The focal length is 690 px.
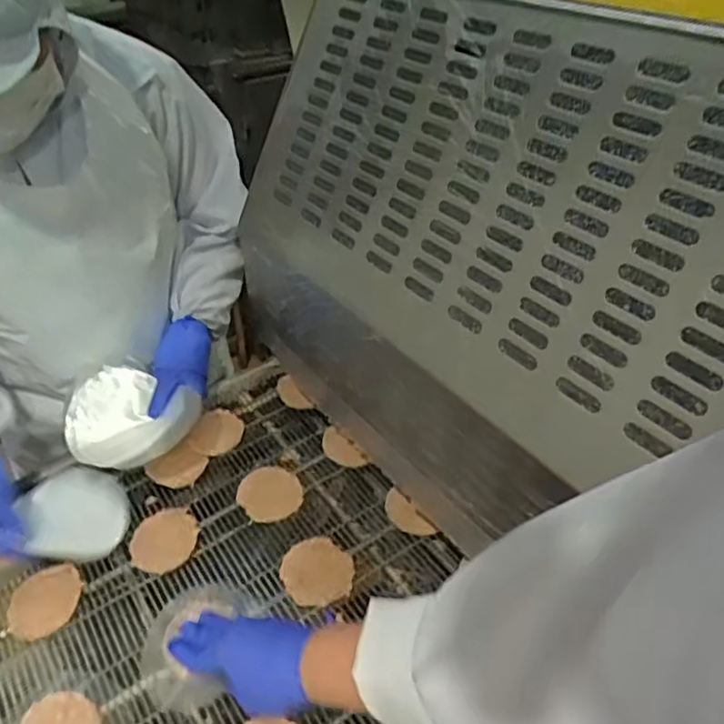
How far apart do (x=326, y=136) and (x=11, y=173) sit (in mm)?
326

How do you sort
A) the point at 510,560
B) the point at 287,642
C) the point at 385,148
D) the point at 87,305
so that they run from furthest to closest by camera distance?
the point at 87,305 → the point at 385,148 → the point at 287,642 → the point at 510,560

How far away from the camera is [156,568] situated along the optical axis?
71.3cm

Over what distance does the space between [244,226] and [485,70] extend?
1.259 feet

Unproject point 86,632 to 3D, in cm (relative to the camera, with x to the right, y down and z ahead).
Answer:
(-26.6, 26.2, 66.5)

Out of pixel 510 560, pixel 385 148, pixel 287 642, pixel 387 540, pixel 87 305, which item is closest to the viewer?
pixel 510 560

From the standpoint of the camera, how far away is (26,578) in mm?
705

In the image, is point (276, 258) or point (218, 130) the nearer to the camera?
point (276, 258)

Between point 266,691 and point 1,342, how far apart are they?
0.528 m

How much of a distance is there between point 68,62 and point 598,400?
1.882 feet

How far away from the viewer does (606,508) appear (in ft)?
1.152

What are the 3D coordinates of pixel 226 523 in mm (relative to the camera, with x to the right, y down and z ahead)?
(-147, 175, 745)

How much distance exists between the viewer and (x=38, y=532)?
689mm

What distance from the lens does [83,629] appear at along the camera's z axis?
667 mm

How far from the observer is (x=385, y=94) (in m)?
0.647

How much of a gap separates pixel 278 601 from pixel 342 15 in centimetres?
60.4

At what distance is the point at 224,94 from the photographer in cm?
214.2

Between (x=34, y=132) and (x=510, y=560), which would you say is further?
(x=34, y=132)

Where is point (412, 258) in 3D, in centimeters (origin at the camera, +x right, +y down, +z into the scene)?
(4.5, -9.2, 60.9)

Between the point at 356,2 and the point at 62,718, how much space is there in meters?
0.736

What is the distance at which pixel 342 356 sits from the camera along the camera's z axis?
0.712m

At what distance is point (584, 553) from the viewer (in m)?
0.369
